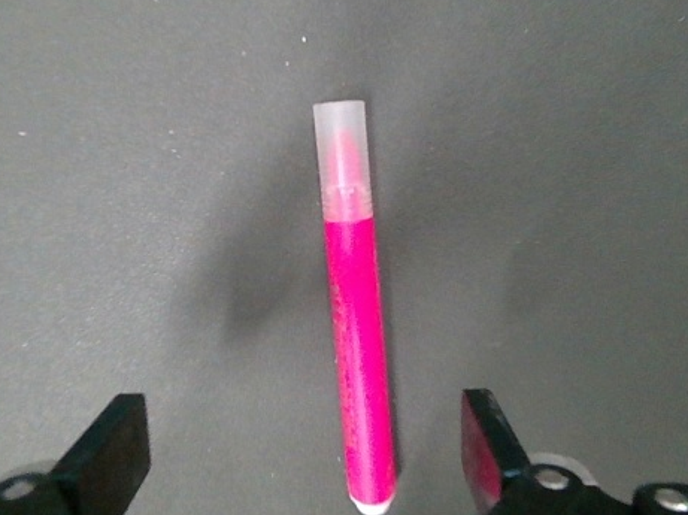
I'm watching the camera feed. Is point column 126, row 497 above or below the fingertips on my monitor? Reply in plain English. In the photo, point column 126, row 497 is below the fingertips.
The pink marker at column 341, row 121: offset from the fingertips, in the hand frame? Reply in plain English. The TCP reaches the pink marker at column 341, row 121 after a tool-frame translation of 1.0 centimeters to the right, 8.9 centimeters up and 2.0 centimeters forward.
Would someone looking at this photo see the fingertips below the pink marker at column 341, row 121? Yes.
